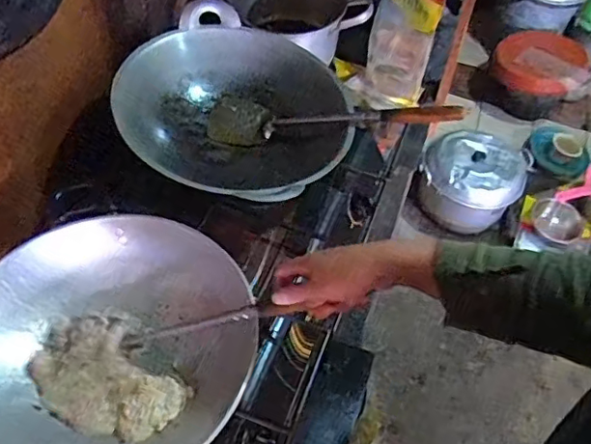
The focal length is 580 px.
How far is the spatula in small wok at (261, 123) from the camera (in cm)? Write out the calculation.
Edges: (211, 109), (462, 118)
Real size ≈ 38.6 cm
Apparent size = √((462 − 211)² + (118 − 109)²) = 251 px
Depth = focal length × real size / apparent size = 580 × 38.6 / 251 = 89.2 cm
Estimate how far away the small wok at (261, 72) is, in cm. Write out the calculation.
Edges: (110, 110), (350, 110)
Real size ≈ 37.5 cm
Apparent size = 350 − 110 = 240 px
Depth = focal length × real size / apparent size = 580 × 37.5 / 240 = 90.6 cm
